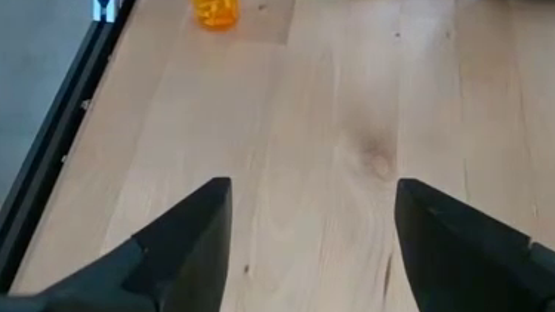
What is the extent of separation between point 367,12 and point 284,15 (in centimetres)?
7.3

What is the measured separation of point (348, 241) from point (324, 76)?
0.136 m

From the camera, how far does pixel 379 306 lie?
0.959 ft

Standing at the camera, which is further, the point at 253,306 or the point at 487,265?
the point at 253,306

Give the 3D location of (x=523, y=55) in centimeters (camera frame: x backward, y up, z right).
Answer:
(-39.0, 8.3, 20.2)

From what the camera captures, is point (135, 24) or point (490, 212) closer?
point (490, 212)

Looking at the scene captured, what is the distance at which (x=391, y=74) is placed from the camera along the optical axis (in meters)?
0.380

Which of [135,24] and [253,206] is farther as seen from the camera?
[135,24]

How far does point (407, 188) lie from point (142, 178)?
26.0 cm

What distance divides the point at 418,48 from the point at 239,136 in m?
0.169

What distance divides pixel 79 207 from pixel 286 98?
16.8cm

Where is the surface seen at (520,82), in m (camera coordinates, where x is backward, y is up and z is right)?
(-0.377, 0.059, 0.192)

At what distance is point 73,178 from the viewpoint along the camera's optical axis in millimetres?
332

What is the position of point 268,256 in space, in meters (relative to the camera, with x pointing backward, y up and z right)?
(-0.306, -0.063, -0.006)

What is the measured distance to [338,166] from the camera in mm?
340

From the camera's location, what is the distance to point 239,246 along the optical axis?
0.309 meters

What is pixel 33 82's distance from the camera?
1163 mm

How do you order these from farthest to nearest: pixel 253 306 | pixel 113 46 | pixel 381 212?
pixel 113 46, pixel 381 212, pixel 253 306

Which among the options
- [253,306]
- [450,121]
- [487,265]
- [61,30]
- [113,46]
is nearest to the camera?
[487,265]

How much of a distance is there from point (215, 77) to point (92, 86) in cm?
9.9

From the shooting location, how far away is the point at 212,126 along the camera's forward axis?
1.162ft

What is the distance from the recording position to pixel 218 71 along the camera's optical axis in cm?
37.9

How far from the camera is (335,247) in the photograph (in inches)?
12.23
